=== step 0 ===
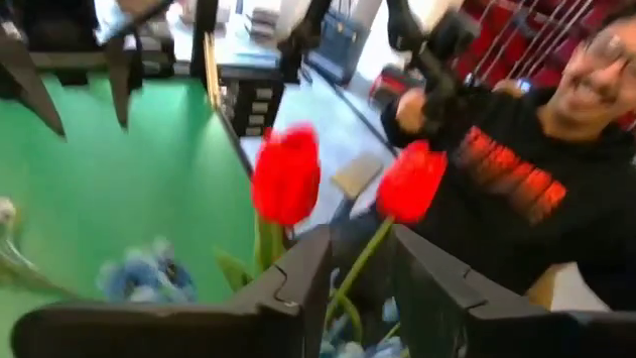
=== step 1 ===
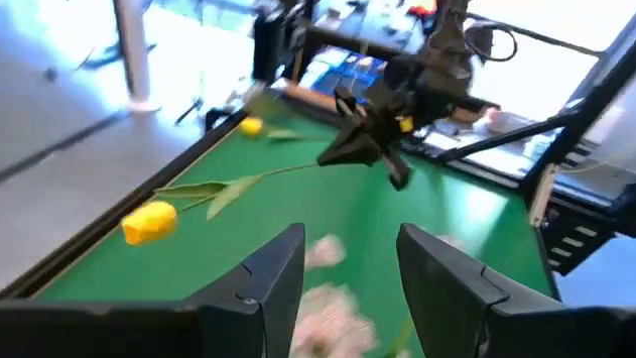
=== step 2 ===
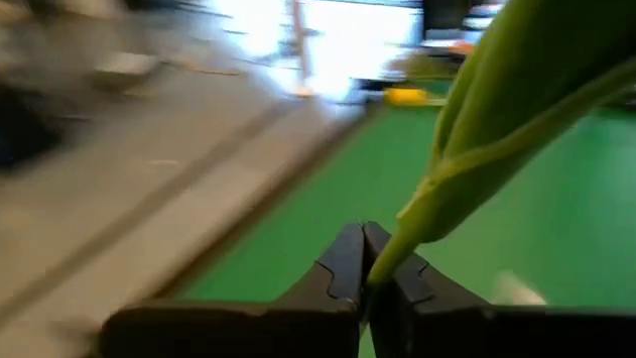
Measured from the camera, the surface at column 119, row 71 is 276.1 centimeters away.
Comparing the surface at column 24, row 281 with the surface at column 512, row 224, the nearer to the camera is the surface at column 512, row 224.
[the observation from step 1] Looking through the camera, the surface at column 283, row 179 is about 66.8 centimeters away.
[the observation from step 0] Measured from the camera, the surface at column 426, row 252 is 8.3 centimeters away.
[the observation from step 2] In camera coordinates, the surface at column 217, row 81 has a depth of 278.0 centimeters.
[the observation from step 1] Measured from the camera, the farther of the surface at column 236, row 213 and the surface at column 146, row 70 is the surface at column 146, row 70.
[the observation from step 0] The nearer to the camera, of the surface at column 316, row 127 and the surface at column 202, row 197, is the surface at column 202, row 197.
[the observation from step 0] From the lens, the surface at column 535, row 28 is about 320.4 centimeters away.
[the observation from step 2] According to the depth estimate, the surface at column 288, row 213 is 49.9 centimeters from the camera.
